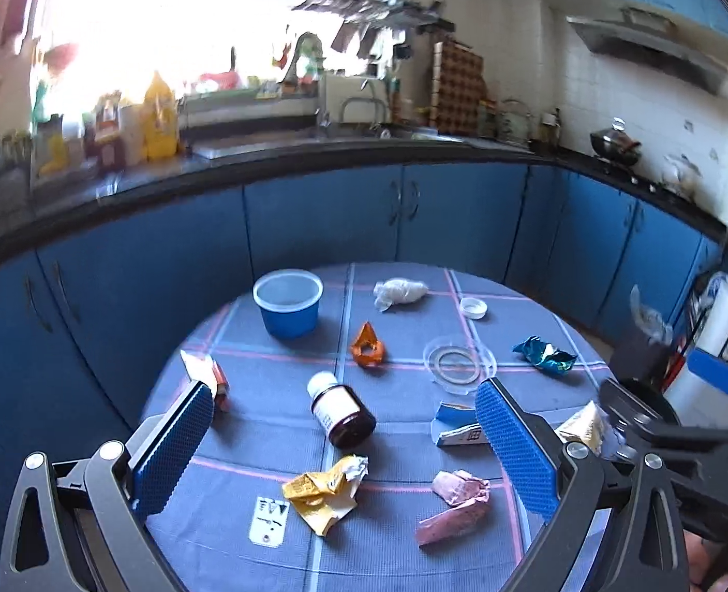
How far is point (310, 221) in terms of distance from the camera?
23.92 inches

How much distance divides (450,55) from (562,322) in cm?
123.3

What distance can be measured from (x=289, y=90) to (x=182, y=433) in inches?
45.10

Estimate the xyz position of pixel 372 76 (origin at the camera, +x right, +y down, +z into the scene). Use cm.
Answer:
(4.9, -90.5, 110.1)

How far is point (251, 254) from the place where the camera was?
0.560 m

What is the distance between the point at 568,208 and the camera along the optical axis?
1.306m

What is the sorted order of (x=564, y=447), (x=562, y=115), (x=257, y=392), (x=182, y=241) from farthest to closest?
(x=562, y=115) > (x=182, y=241) > (x=257, y=392) > (x=564, y=447)

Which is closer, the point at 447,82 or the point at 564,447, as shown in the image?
the point at 564,447

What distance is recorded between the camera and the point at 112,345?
439 mm

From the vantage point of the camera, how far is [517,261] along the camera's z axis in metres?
1.401

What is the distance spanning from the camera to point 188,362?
289 mm

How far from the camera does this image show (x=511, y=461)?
8.3 centimetres

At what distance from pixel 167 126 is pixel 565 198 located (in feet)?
5.391

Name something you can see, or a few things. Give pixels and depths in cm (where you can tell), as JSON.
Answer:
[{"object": "white wad", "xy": [399, 292], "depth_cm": 44.9}, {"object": "orange wrapper", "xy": [367, 346], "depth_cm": 38.3}, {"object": "crumpled yellow wrapper", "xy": [327, 493], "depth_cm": 21.5}, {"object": "pink wrapper", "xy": [454, 506]}]

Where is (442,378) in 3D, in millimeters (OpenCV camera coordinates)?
(89, 93, 346)

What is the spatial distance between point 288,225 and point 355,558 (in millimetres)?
537

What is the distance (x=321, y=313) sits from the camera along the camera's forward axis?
1.431ft

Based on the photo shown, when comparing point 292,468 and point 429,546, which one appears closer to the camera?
point 429,546
